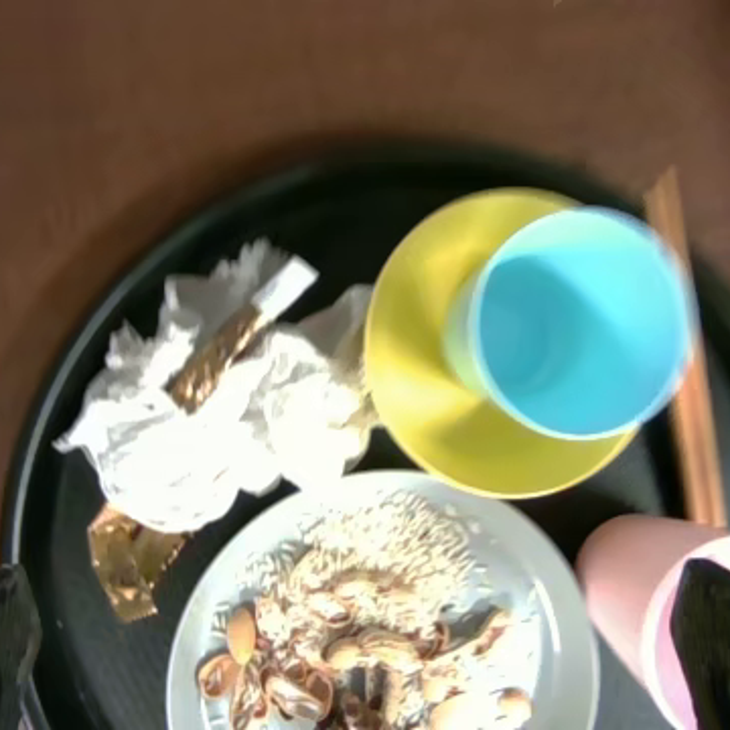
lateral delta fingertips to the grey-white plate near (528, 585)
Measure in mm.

77 mm right

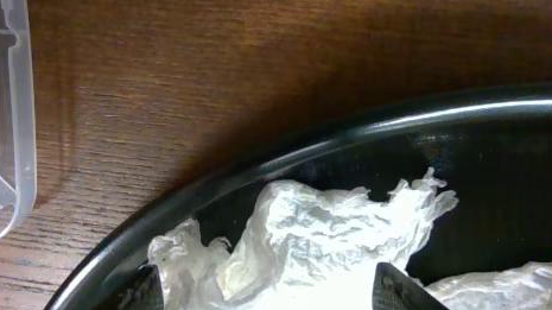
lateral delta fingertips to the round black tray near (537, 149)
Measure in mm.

77 mm right

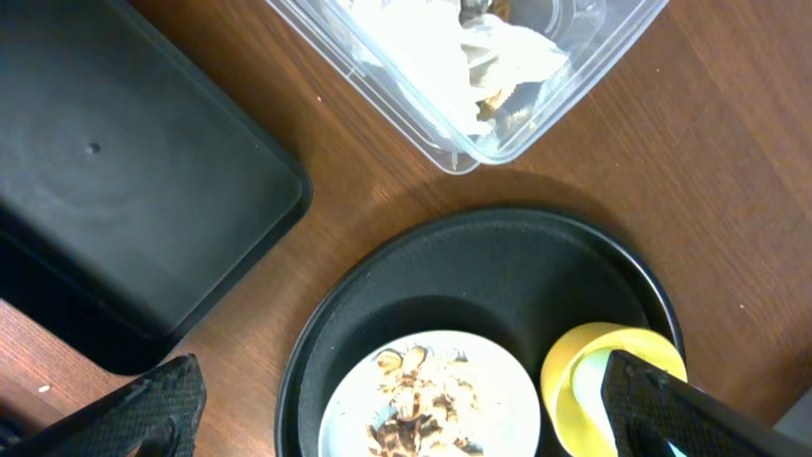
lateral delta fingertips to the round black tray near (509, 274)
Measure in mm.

86 mm right

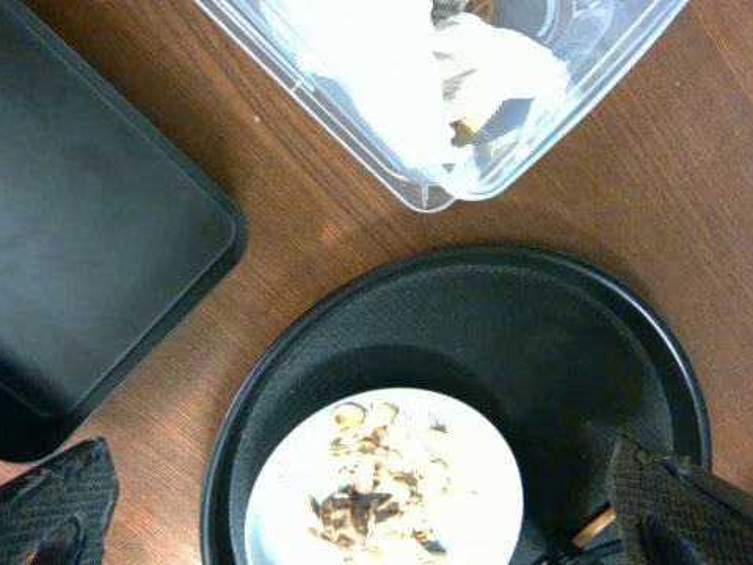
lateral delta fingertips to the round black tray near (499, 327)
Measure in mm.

90 mm right

